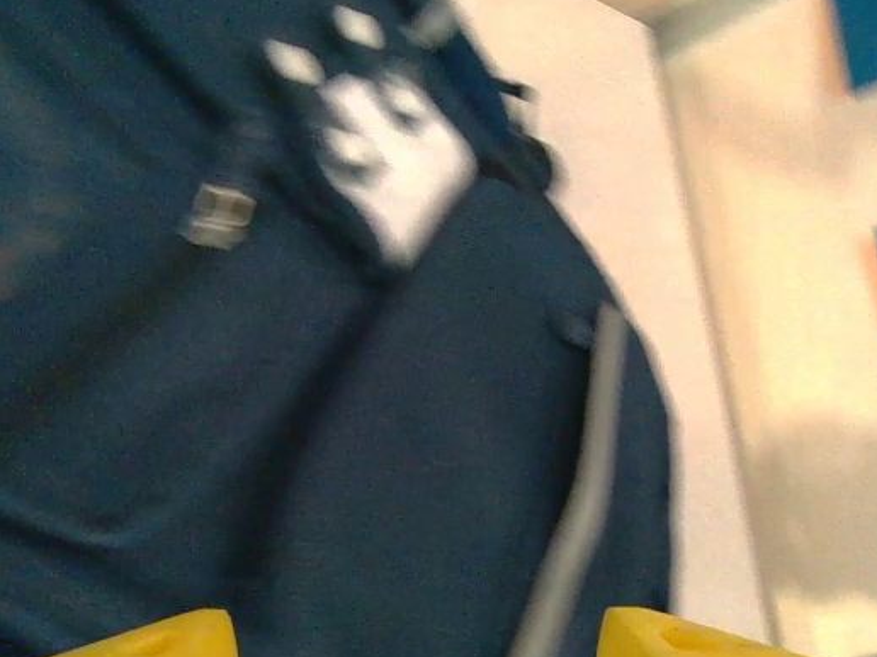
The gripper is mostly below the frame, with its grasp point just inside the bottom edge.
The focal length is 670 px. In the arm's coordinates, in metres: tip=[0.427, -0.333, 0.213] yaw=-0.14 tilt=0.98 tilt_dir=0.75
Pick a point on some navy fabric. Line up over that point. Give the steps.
Navy fabric: at (373, 466)
Spot straight below the gripper: (146, 612)
Offset right in the picture ~ 0.066 m
Offset up in the picture ~ 0.042 m
Picture right, in the arm's axes = (cos(yaw), sin(yaw)) = (cos(-0.14), sin(-0.14)) = (0.990, -0.140)
Picture up, in the arm's axes = (-sin(yaw), cos(yaw)) = (0.140, 0.990)
Move = offset right * picture right + offset up * picture up = 0.066 * (0.990, -0.140) + 0.042 * (0.140, 0.990) = (0.071, 0.032) m
Target = tip + move = (0.427, -0.333) + (0.071, 0.032) = (0.498, -0.301) m
Length of the move = sqrt(0.071**2 + 0.032**2) = 0.078 m
Already lined up (within 0.02 m)? 0.078 >= 0.02, so no
